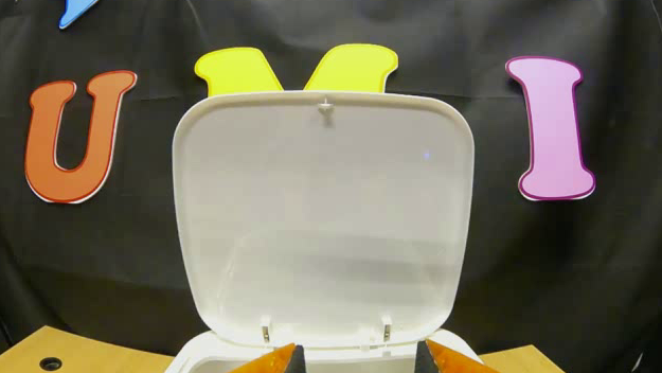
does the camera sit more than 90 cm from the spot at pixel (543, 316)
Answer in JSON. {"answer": false}
